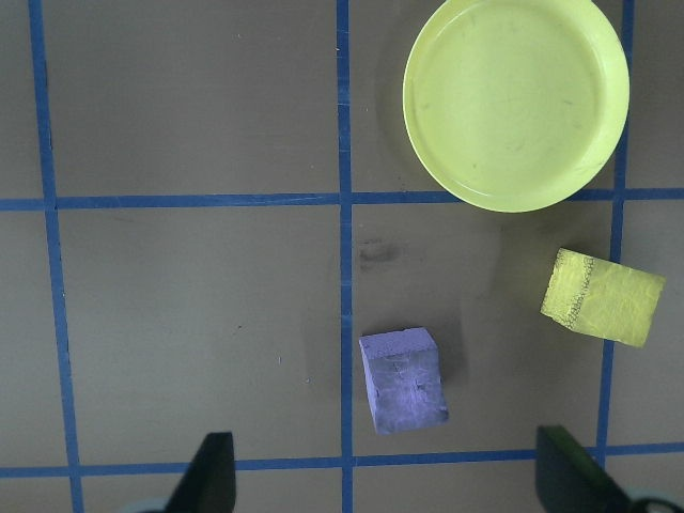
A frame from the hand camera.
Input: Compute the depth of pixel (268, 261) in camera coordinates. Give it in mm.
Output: 418
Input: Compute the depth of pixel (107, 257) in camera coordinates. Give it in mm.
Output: 411
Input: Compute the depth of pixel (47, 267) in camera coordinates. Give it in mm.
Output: 410
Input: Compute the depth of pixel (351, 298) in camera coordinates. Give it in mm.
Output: 426
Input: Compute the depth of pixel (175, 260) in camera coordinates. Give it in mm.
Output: 414
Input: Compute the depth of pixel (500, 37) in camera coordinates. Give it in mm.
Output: 398
